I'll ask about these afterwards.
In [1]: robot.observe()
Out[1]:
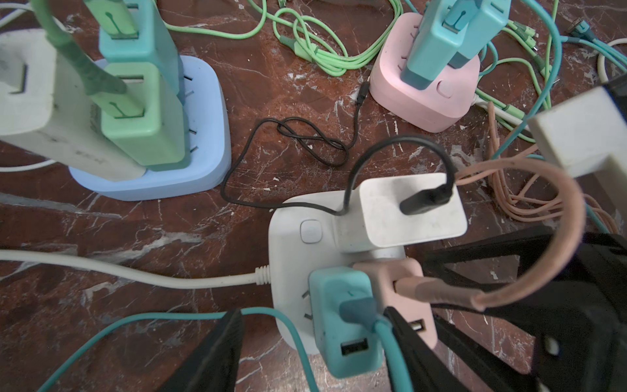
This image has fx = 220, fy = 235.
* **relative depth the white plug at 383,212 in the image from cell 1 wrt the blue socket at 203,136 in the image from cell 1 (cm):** -5.3
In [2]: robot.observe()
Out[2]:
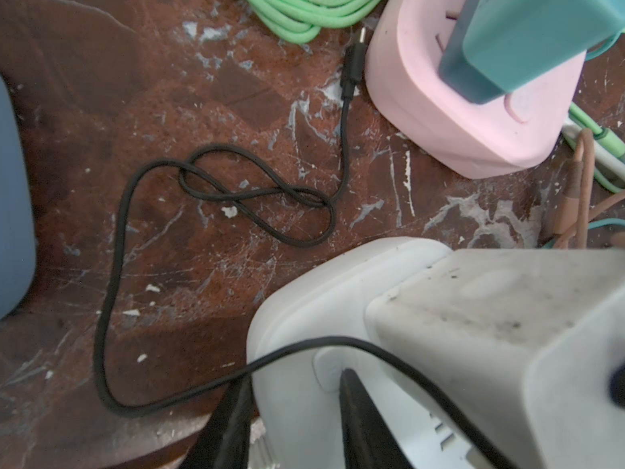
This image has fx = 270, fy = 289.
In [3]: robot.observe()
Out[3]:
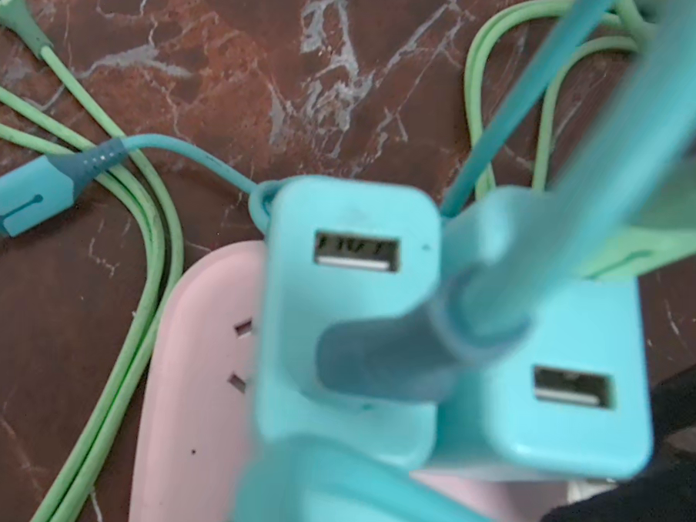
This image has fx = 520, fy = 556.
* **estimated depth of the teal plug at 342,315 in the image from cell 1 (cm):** 8.8
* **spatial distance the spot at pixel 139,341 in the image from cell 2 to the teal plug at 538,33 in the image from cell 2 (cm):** 16.6
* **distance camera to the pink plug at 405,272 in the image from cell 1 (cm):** 11.0
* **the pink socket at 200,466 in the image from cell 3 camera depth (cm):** 9.7
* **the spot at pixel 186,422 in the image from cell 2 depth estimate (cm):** 10.9
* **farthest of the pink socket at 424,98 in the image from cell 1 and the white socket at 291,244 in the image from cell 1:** pink socket
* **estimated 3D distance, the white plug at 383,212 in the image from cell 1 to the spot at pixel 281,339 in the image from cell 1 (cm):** 12.2
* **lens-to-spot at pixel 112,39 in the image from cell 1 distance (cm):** 11.3
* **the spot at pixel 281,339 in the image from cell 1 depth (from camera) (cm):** 16.2
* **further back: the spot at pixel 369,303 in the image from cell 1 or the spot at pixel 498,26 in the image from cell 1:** spot at pixel 498,26 in the image from cell 1
